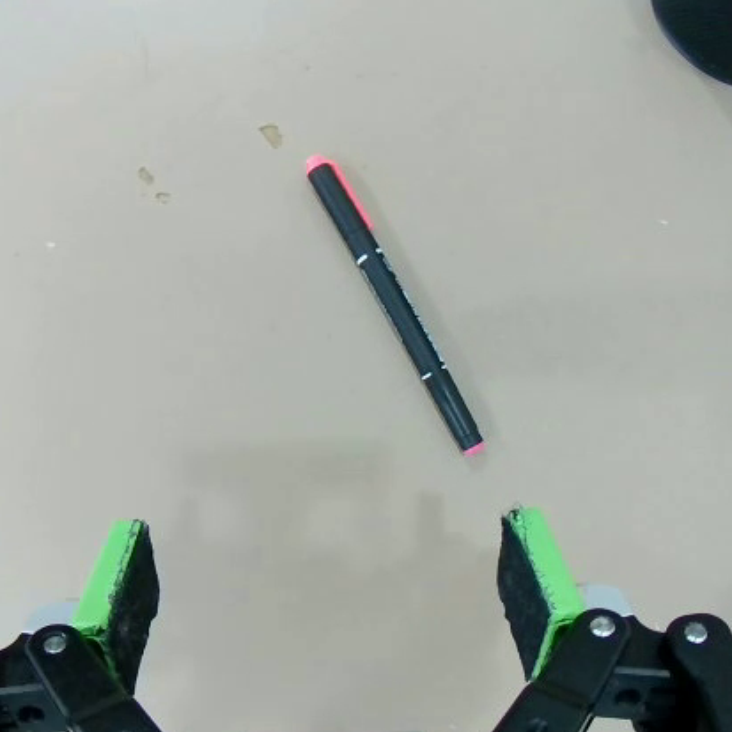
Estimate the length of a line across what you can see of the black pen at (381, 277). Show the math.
Physical size ≈ 13.7 cm
Endpoints: (313, 156), (478, 449)
Apparent size = sqrt((478 - 313)^2 + (449 - 156)^2) = 336 px
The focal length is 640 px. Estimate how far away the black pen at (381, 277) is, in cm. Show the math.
Distance = focal length * physical size / apparent size = 640 * 13.7 / 336 = 26.1 cm
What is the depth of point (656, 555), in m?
0.224
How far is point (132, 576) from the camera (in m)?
0.125
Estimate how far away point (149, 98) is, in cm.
27.7
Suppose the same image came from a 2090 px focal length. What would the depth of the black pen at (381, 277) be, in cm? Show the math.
Distance = focal length * physical size / apparent size = 2090 * 13.7 / 336 = 85.2 cm
